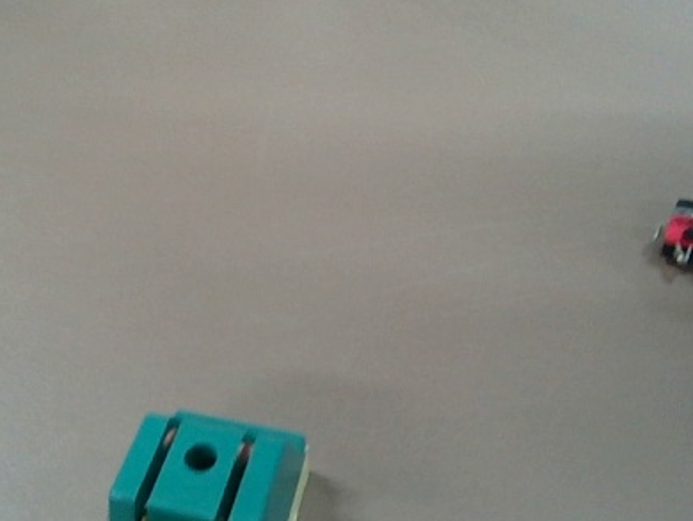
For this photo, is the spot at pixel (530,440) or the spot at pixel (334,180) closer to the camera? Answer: The spot at pixel (530,440) is closer to the camera.
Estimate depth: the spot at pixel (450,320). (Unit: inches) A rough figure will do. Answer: Maybe 11 inches.
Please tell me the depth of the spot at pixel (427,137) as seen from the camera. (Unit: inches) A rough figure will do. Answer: The camera is 15 inches from the spot at pixel (427,137).
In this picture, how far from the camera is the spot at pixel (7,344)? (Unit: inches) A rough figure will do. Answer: Somewhere near 10 inches.
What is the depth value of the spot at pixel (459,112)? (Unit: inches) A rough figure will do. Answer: Close to 16 inches.
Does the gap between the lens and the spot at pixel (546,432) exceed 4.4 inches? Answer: yes
